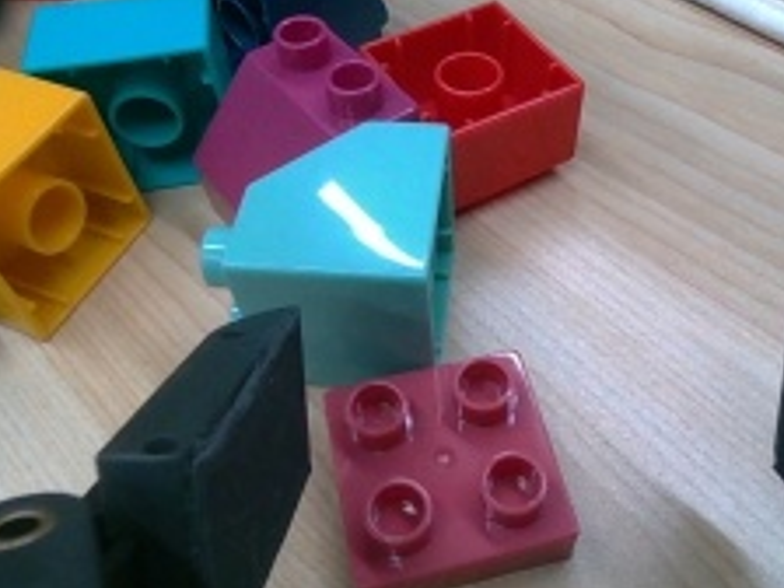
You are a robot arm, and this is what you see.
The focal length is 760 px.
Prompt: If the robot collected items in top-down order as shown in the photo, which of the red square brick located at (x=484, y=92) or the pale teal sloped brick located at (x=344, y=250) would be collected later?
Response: the pale teal sloped brick

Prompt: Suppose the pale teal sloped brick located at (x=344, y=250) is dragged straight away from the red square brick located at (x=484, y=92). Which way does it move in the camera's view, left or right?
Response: left

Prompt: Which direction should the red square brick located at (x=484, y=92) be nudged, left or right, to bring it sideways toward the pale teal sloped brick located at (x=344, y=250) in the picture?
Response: left

